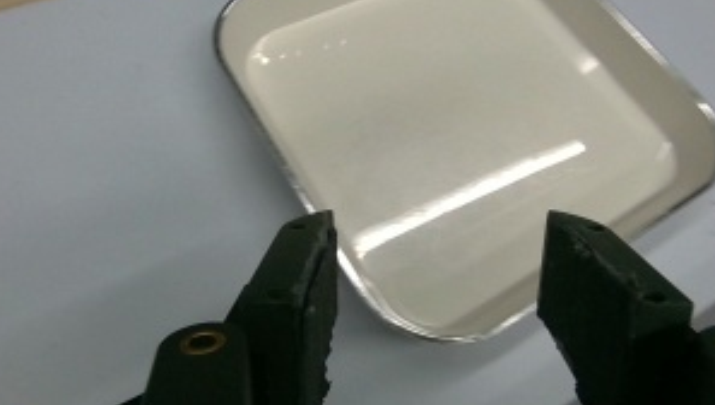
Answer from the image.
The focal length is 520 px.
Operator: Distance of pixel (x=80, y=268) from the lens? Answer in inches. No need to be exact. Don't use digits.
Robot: Seven inches.
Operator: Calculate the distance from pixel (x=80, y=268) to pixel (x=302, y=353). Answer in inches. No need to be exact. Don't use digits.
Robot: Five inches.
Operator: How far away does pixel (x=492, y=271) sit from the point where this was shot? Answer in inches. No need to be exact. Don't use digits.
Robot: Seven inches.
